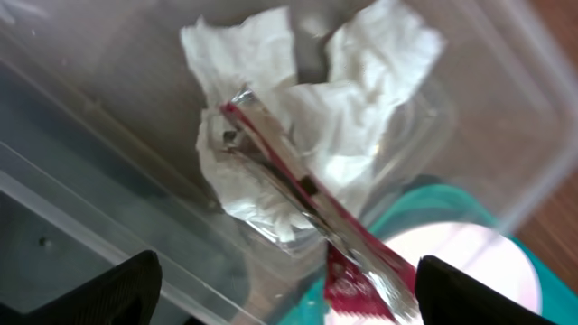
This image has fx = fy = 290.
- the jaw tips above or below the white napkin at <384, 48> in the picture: Below
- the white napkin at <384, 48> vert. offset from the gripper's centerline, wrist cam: 5.8 cm up
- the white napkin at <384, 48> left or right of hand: Right
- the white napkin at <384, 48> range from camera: 17.0 cm
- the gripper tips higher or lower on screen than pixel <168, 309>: Higher
